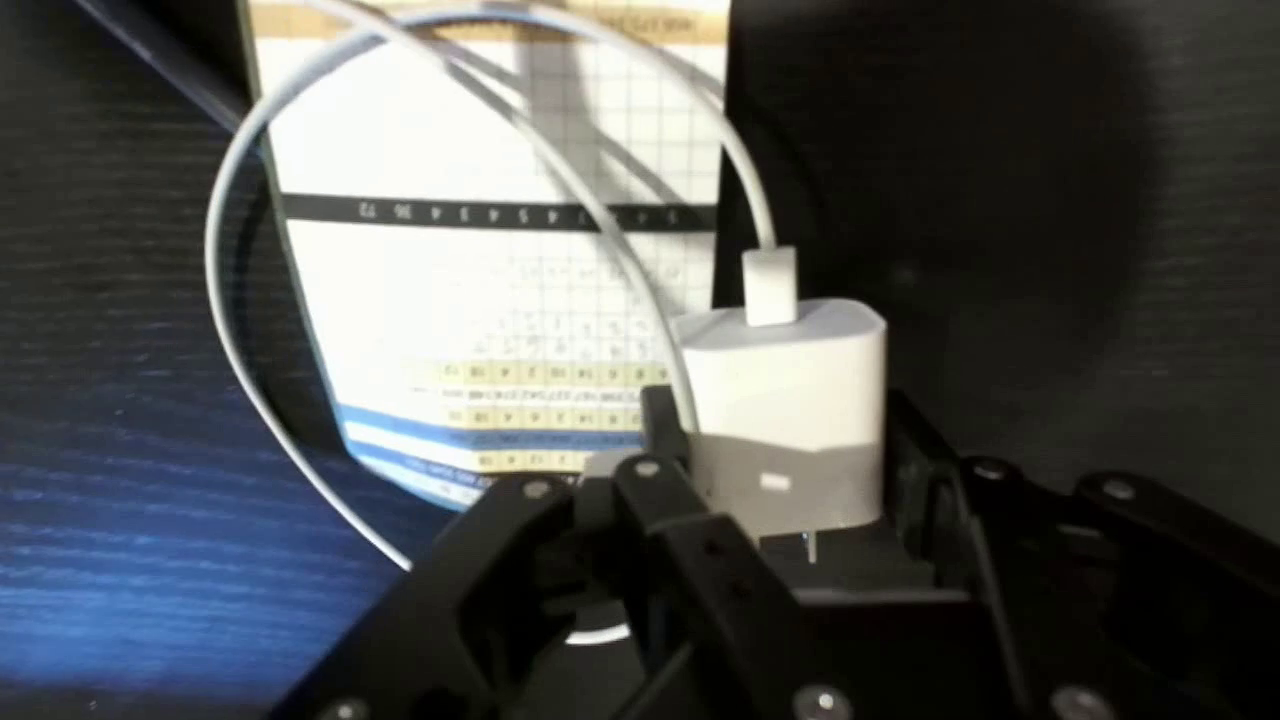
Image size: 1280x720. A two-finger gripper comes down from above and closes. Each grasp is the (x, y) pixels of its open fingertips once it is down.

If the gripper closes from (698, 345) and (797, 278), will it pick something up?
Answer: No

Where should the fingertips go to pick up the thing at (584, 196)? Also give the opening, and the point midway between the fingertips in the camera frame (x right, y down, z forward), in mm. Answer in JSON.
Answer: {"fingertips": [[559, 305], [702, 188]], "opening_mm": 45, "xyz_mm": [-4, -26, 172]}

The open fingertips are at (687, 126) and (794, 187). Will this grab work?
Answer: No

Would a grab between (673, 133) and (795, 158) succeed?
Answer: No

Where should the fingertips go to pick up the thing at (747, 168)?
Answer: [[682, 180], [789, 110]]

